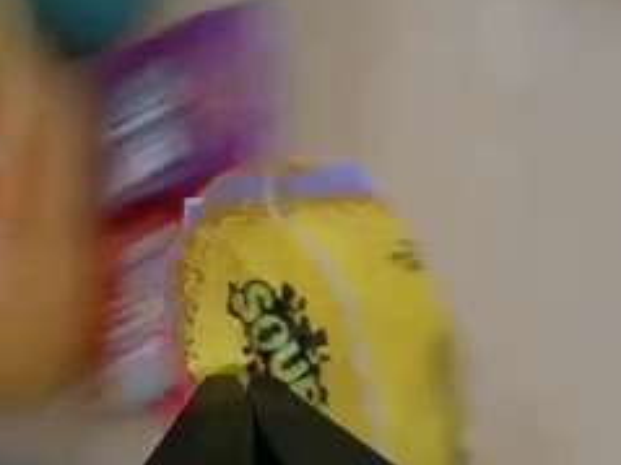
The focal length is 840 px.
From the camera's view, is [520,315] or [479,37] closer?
[520,315]

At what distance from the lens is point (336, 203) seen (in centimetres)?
13.6

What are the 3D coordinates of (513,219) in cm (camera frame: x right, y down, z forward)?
(5.8, -0.3, 25.9)

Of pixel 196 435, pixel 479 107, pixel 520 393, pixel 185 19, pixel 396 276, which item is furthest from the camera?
pixel 185 19

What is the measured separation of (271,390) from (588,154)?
182mm

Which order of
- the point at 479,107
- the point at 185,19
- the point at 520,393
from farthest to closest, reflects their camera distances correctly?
the point at 185,19, the point at 479,107, the point at 520,393

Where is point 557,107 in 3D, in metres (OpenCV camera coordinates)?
(0.071, -0.036, 0.266)

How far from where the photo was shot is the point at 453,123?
0.275 metres

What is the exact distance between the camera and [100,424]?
28.0 cm

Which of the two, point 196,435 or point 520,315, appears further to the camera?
point 520,315

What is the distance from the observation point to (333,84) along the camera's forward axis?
0.293 metres

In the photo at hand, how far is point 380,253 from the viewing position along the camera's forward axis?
0.134 meters

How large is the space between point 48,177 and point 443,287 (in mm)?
132

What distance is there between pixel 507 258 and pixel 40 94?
16.0 cm

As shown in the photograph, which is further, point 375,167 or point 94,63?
point 94,63

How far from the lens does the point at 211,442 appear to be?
83 millimetres

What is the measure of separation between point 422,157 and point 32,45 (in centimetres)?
14.2

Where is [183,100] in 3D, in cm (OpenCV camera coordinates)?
(-4.6, -4.7, 29.8)

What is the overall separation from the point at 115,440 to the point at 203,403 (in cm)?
19.6

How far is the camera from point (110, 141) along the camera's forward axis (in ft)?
0.982

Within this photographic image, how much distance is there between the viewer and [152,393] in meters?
0.269

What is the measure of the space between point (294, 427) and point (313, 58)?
0.224 meters

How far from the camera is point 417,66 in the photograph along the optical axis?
0.285 metres
